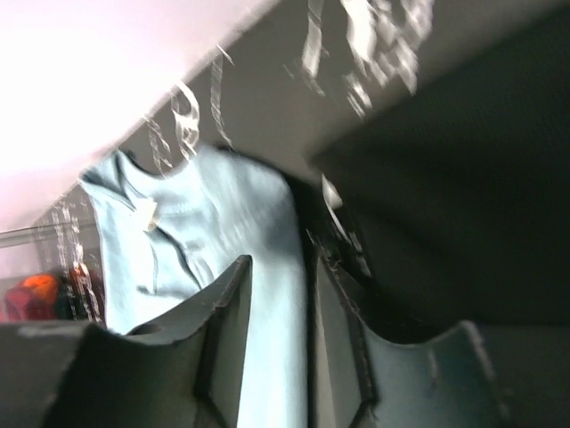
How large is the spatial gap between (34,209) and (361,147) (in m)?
0.62

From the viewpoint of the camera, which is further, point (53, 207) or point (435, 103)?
point (53, 207)

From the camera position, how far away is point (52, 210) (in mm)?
557

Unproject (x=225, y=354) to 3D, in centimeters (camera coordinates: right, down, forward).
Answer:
(-1.5, 3.3, 8.5)

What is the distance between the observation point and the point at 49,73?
0.17 meters

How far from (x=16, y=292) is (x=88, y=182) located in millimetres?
408

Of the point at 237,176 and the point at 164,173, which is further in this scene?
the point at 164,173

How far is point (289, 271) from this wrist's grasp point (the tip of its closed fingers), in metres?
0.01

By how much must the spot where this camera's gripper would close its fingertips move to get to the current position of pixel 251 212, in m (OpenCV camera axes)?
(-0.016, -0.022, 0.022)

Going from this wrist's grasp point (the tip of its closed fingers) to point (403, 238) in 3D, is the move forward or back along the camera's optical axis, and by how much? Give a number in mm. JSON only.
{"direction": "back", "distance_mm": 27}

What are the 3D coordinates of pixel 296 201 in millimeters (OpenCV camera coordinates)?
(3, -8, 158)

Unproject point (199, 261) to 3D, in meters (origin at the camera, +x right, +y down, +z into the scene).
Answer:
(-0.056, 0.027, 0.218)

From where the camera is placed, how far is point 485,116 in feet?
0.32

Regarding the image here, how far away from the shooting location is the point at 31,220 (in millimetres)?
664

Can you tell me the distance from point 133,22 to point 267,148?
0.08 metres

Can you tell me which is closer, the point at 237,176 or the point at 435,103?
the point at 435,103

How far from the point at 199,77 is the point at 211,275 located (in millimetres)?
115

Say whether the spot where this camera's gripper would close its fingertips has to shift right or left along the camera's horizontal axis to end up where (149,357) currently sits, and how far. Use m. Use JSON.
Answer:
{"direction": "left", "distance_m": 0.016}

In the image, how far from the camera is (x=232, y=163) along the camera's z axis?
0.586ft

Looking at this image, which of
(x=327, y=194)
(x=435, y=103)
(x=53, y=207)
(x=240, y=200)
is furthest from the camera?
(x=53, y=207)

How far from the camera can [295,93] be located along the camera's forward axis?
0.488ft

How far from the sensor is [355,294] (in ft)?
0.33

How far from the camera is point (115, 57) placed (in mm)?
174

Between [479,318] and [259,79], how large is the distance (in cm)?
13.3

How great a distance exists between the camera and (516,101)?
91 mm

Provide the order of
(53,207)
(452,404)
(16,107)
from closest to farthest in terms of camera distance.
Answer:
(452,404) < (16,107) < (53,207)

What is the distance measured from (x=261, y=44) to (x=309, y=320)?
0.429ft
